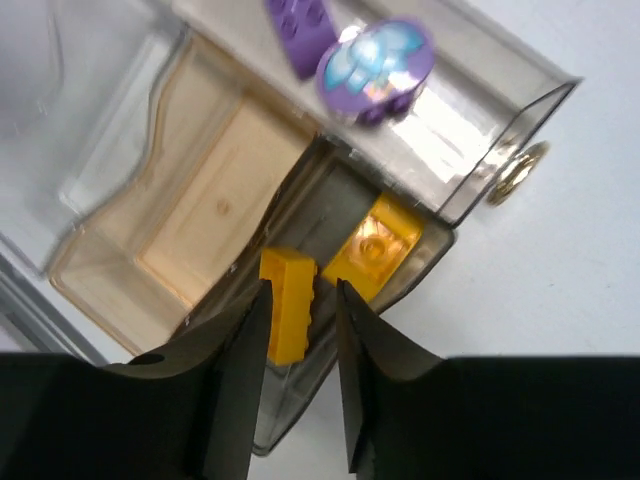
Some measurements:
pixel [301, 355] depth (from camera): 23.2 centimeters
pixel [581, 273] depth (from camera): 23.3 centimeters
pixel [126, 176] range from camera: 27.4 centimeters
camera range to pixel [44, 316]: 30.3 centimeters
